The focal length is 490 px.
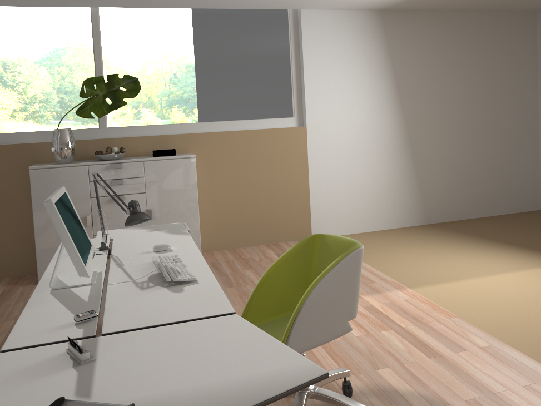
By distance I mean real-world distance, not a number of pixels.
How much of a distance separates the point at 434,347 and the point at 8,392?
2370 mm

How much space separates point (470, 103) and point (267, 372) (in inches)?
220

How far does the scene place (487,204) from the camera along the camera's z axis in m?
6.40

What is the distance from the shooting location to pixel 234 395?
4.45 ft

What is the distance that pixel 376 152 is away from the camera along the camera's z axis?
584 centimetres

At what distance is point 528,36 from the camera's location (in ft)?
20.4

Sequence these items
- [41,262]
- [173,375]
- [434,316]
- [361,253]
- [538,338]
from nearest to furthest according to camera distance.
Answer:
1. [173,375]
2. [361,253]
3. [538,338]
4. [434,316]
5. [41,262]

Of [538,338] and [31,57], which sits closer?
[538,338]

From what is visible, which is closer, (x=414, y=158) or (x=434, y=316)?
(x=434, y=316)

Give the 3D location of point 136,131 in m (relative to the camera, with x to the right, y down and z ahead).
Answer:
(-1.42, -0.75, 5.11)

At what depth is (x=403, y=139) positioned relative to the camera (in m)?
5.92

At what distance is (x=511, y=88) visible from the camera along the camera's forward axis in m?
6.25

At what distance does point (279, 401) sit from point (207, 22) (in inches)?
157

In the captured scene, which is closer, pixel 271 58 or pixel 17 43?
pixel 17 43

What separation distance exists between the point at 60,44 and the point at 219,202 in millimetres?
2304

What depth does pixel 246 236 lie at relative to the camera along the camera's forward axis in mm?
5536

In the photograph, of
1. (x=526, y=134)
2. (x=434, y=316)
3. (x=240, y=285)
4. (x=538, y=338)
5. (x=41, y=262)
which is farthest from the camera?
(x=526, y=134)

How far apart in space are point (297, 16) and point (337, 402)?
14.2 ft

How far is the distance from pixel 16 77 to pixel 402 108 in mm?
4267

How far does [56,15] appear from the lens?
4734 millimetres

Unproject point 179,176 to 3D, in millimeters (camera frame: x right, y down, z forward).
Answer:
(-904, -263, 4851)

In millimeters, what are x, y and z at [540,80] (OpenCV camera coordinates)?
(3562, -1610, 6314)

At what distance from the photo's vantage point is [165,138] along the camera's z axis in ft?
16.8
